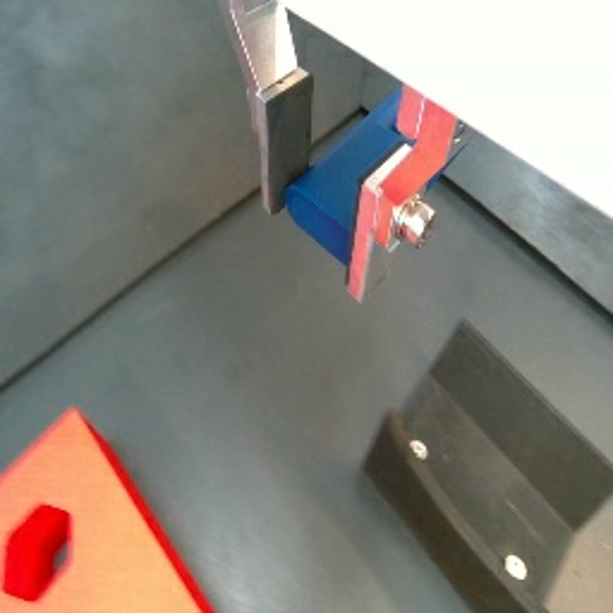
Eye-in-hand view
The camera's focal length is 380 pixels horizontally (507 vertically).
[request] i need the depth for pixel (475, 571)
I need it in centimeters. Reply in plain English.
[reply] The photo places pixel (475, 571) at a depth of 20.1 centimetres.
[request] Tell me by how much pixel (346, 49) is farther from the camera than pixel (532, 252). I need it in centimeters. Reply in plain English.
[reply] Measured from the camera, pixel (346, 49) sits behind pixel (532, 252) by 5.4 centimetres.
[request] Pixel (420, 381) is it farther from camera than pixel (365, 211)?
[reply] yes
[request] Pick the nearer of pixel (34, 350) and pixel (290, 137). Reply in plain English.
[reply] Of pixel (34, 350) and pixel (290, 137), the camera is closer to pixel (290, 137).
[request] How far is pixel (475, 571) from pixel (532, 252) (centimeters)? Reply in plain English.
[reply] The distance of pixel (475, 571) from pixel (532, 252) is about 24.2 centimetres.
[request] Measure pixel (34, 350) to pixel (346, 49), straight line. I need it in centimeters. Reply in plain English.
[reply] A straight line from pixel (34, 350) to pixel (346, 49) would be 36.5 centimetres long.
